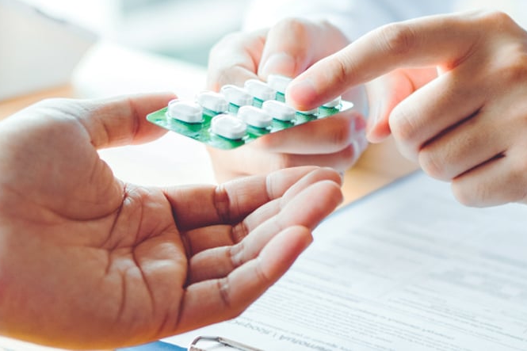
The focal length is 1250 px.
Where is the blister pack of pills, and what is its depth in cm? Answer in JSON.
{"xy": [239, 113], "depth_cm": 51.4}
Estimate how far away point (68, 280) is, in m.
0.463
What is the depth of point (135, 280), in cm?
47.1
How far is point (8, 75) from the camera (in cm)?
74.7
